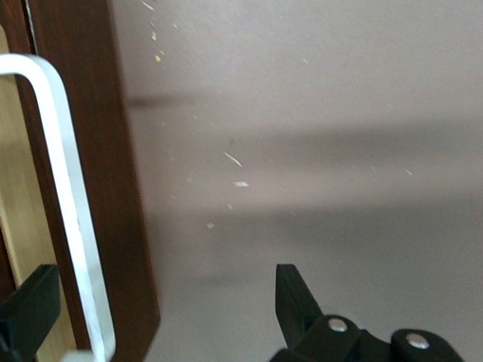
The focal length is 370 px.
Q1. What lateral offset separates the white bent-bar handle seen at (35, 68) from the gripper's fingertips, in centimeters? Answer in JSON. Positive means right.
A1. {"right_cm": -5.7}

